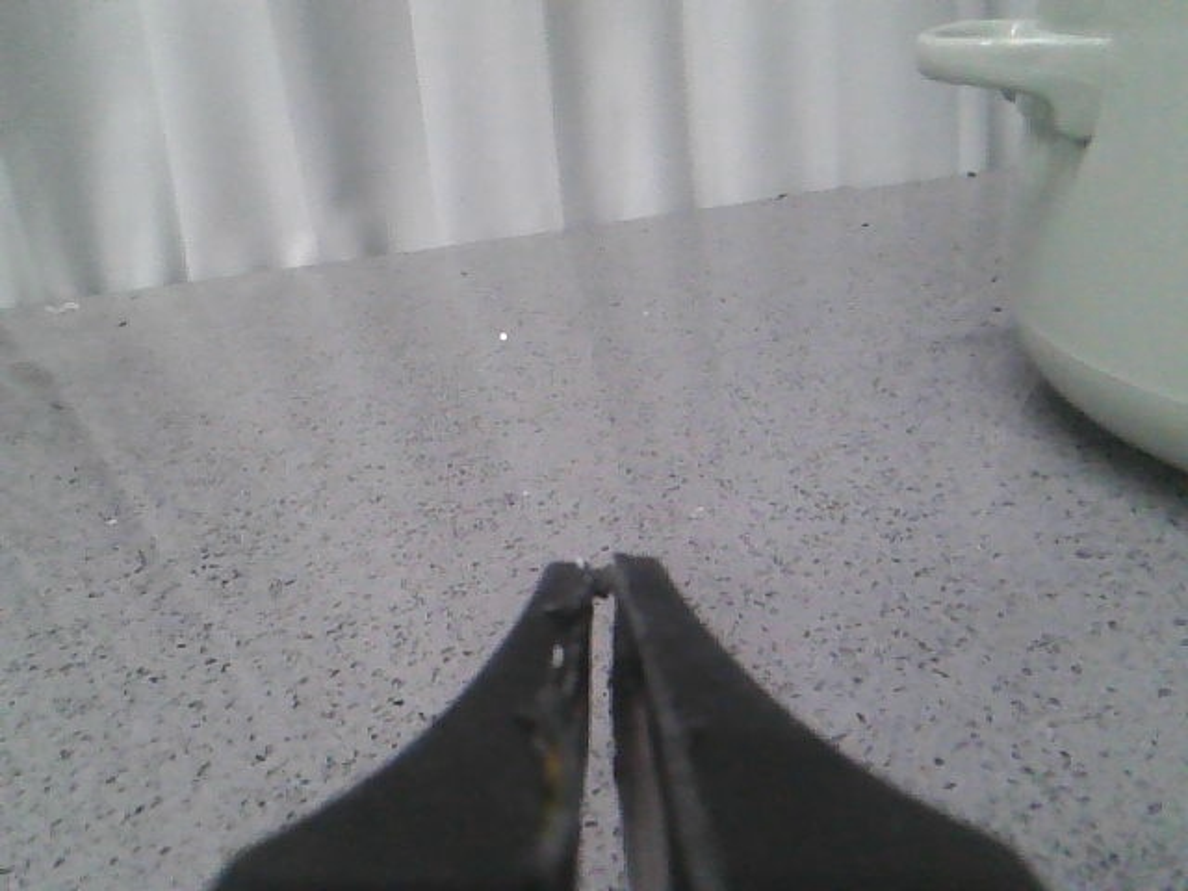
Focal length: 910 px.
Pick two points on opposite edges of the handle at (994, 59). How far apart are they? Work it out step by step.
Physical span: about 5.6 cm
Endpoints: (917, 38), (1101, 90)
Span in the image = sqrt((1101 - 917)^2 + (90 - 38)^2) = 191 px
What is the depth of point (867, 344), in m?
0.39
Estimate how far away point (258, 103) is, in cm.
62.1
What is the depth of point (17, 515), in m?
0.36
